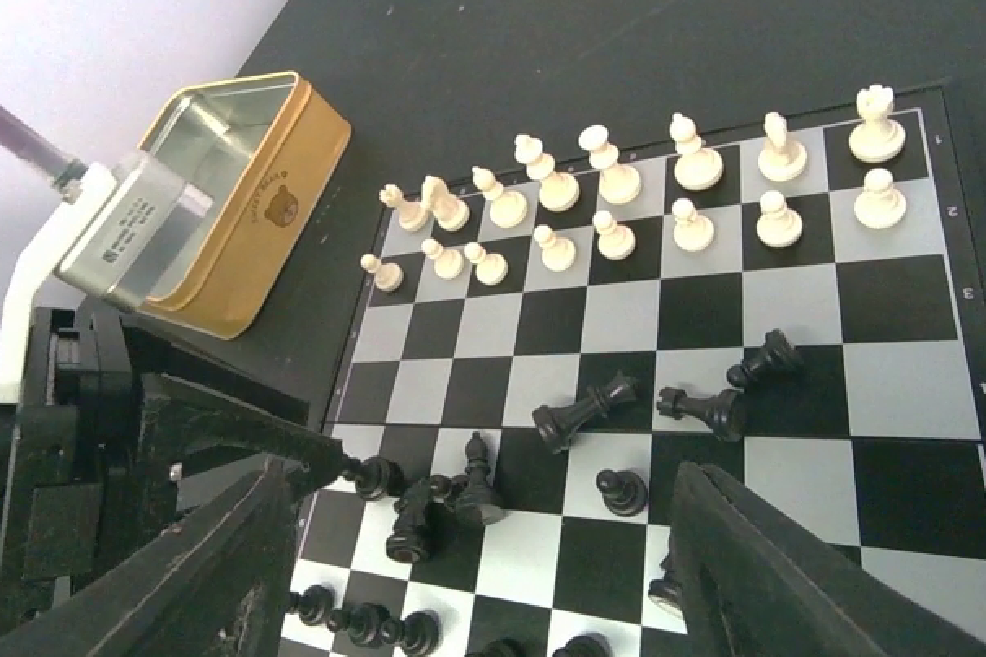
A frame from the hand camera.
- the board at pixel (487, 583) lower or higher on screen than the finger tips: lower
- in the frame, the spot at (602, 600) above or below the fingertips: below
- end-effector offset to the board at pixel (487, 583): 0 inches to the right, then 5 inches down, then 4 inches forward
